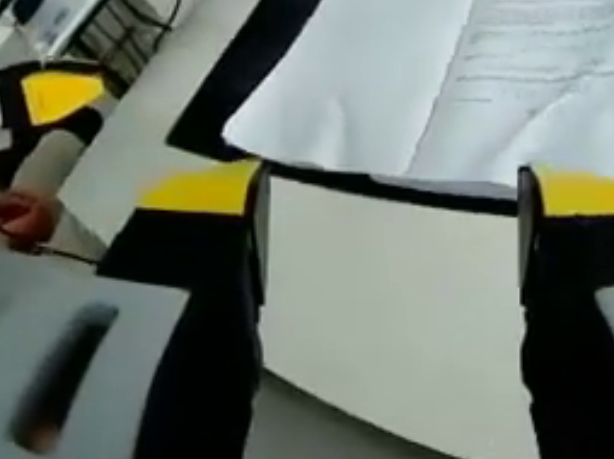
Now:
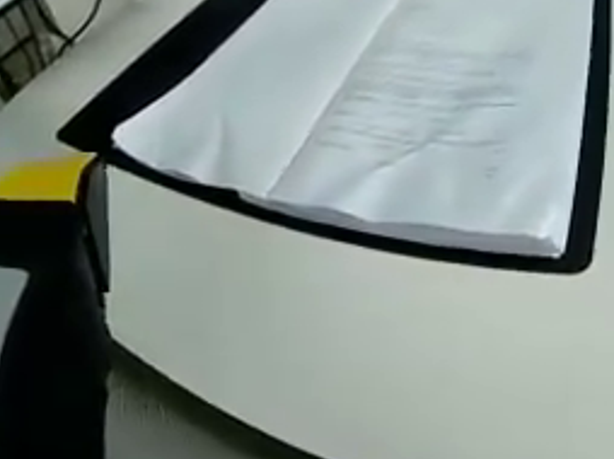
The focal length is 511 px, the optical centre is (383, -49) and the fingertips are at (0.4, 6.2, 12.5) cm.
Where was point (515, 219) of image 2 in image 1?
out of view
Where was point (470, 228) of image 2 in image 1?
out of view
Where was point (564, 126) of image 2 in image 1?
out of view
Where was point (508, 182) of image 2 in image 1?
out of view
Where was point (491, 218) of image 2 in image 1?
out of view
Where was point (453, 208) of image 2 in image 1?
out of view
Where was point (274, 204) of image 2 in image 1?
[414, 182]
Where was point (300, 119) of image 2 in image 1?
[427, 74]
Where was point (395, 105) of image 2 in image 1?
[530, 37]
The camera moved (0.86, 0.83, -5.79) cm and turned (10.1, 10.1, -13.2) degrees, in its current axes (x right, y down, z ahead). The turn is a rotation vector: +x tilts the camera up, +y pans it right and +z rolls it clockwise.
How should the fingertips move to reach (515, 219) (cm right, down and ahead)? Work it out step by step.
Match in image 1: out of view, so can't triangulate
Estimated depth ≈ 23.6 cm
Right of the camera ≈ 7.0 cm
Down from the camera ≈ 14.1 cm
From the fingertips = (right, down, depth) − fingertips = (7.0, 14.1, 23.6) − (0.4, 6.2, 12.5) = (6.6, 7.9, 11.1) cm
Between the fingers? no
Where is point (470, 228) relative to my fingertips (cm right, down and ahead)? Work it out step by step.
Match in image 1: out of view, so can't triangulate
Estimated depth ≈ 23.9 cm
Right of the camera ≈ 4.6 cm
Down from the camera ≈ 14.7 cm
From the fingertips = (right, down, depth) − fingertips = (4.6, 14.7, 23.9) − (0.4, 6.2, 12.5) = (4.2, 8.5, 11.4) cm
Between the fingers? no
